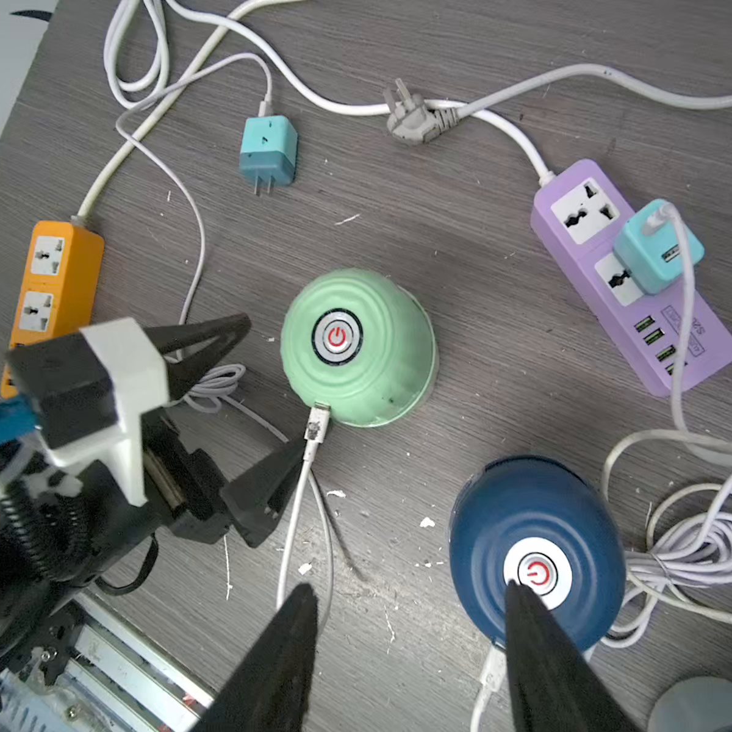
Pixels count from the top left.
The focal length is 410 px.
Looking through the back of a transparency of this image, is the mint-green domed grinder at (x=360, y=359) on the right or left of the teal adapter at (x=645, y=250)?
Answer: right
Subtracting the camera distance of the connector at (x=417, y=123) from that of the mint-green domed grinder at (x=360, y=359), is the result positive or negative?
Answer: negative
Going straight to the purple power strip at (x=580, y=215) from the connector at (x=417, y=123), does the wrist move toward the image's right or left side?
Answer: right
To put the teal adapter at (x=645, y=250) dead centre, is aiming the camera a bit more to the left the correct fix?
Answer: no
Suppose someone exchanges the positions of the mint-green domed grinder at (x=360, y=359) and the purple power strip at (x=580, y=215); where would the mint-green domed grinder at (x=360, y=359) sit relative to the purple power strip at (x=580, y=215) in the photo, left or right?
Answer: right
Would a student be correct in claiming the camera is closer to the connector at (x=417, y=123) than to the mint-green domed grinder at (x=360, y=359)?
Answer: no
